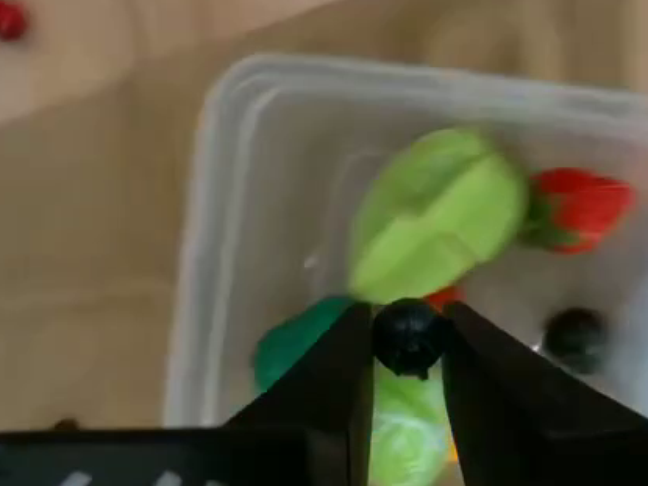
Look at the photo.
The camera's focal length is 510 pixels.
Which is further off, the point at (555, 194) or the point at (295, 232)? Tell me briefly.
The point at (295, 232), by depth.
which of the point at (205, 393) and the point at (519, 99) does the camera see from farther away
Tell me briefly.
The point at (205, 393) lies farther out.
